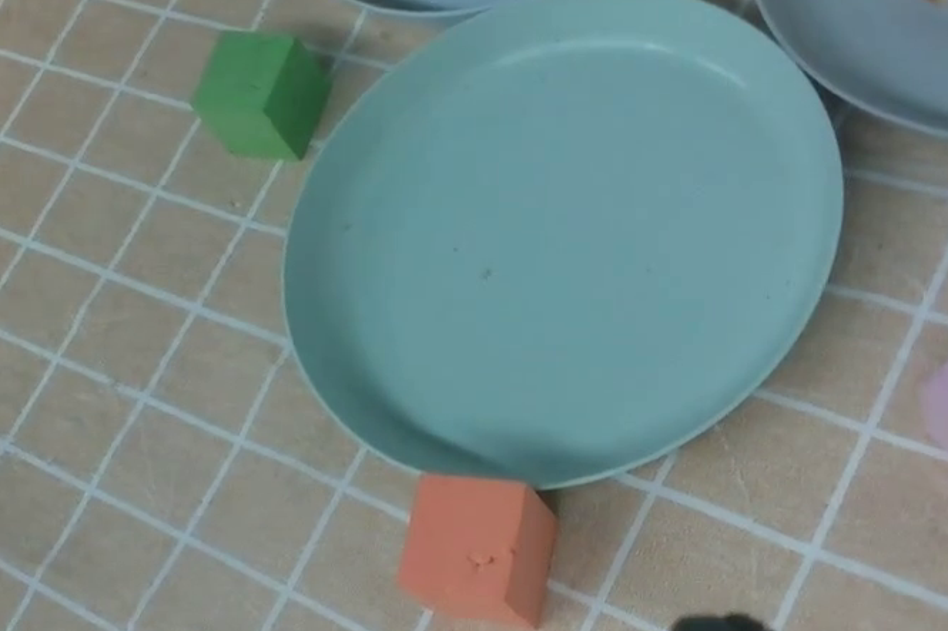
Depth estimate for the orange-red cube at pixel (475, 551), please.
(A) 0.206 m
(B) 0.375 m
B
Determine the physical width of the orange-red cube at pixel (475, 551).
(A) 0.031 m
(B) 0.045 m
B
